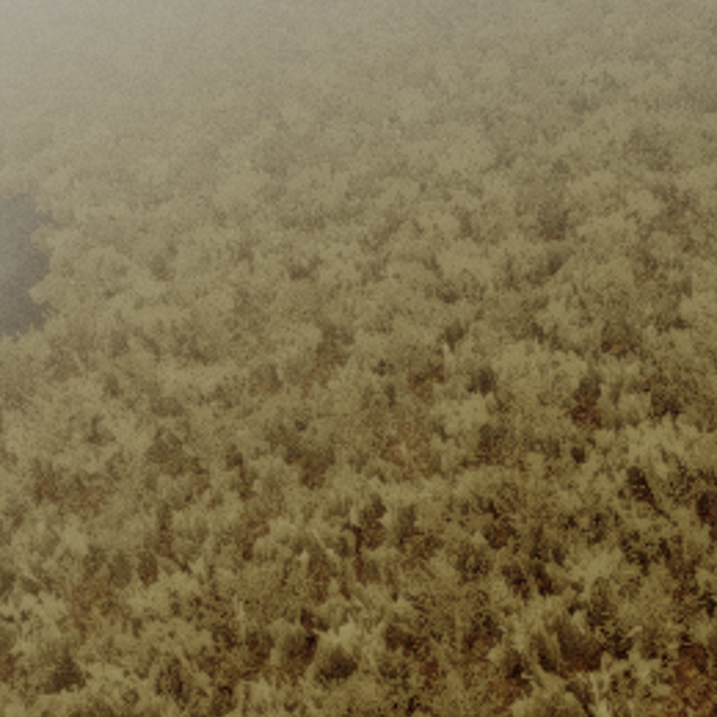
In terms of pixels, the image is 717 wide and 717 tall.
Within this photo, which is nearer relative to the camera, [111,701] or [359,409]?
[111,701]

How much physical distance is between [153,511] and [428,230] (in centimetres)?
465

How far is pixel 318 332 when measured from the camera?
326 inches

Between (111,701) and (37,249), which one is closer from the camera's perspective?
(111,701)

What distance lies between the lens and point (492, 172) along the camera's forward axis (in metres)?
11.2

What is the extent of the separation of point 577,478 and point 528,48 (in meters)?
10.4

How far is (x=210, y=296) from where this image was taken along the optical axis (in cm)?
898

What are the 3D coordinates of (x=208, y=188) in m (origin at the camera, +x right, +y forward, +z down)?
(-2.08, 11.77, -2.37)

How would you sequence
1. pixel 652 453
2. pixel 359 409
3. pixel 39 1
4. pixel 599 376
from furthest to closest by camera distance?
pixel 39 1, pixel 599 376, pixel 359 409, pixel 652 453

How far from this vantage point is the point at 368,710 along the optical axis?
5190 mm

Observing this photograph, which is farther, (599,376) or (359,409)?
(599,376)

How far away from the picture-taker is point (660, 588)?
5.50 metres

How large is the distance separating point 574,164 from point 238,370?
5.01 metres

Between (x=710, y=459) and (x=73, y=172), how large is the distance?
10.2 meters

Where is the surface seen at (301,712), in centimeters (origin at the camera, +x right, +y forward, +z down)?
(-37, 547, 194)

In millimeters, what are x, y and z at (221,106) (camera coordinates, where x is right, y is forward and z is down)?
(-2389, 14747, -4443)

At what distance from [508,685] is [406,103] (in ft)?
31.4

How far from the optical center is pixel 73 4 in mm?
28024

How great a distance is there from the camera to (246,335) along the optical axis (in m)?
8.77

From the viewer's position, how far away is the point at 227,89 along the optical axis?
47.7ft

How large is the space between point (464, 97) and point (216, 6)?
44.2 ft

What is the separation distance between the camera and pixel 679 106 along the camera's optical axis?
12.4 metres

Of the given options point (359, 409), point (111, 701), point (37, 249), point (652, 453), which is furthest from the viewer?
point (37, 249)
